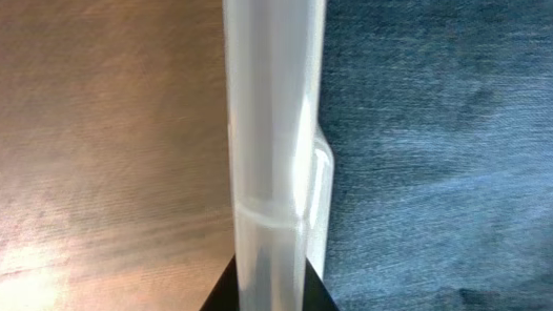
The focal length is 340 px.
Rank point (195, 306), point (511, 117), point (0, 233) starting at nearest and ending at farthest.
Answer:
point (0, 233)
point (511, 117)
point (195, 306)

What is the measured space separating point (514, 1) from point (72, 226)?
0.27 meters

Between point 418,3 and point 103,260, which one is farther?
point 103,260

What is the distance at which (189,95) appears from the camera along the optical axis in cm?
16.9

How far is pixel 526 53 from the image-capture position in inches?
7.59

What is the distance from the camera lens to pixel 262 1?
6.13 inches

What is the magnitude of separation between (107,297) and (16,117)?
12.7 centimetres

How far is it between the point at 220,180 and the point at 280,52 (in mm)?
79

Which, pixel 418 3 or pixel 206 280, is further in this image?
pixel 206 280

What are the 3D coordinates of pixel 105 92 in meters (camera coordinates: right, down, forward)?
(-0.081, -0.030, 0.160)

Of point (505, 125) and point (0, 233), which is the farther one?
point (505, 125)

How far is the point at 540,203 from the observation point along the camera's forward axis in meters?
0.24

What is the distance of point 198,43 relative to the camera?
158 millimetres

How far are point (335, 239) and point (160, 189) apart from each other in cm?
11.9

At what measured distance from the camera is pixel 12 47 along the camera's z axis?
14.4cm

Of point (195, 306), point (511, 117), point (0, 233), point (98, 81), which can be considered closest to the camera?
point (98, 81)

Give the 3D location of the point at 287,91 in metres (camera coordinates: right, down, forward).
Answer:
(0.006, -0.033, 0.178)

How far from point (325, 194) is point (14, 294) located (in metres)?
0.20

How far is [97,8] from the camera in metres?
0.14

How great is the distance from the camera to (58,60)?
0.15 m

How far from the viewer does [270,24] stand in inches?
6.34

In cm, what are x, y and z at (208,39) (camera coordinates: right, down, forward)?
(-3.2, -5.5, 15.8)
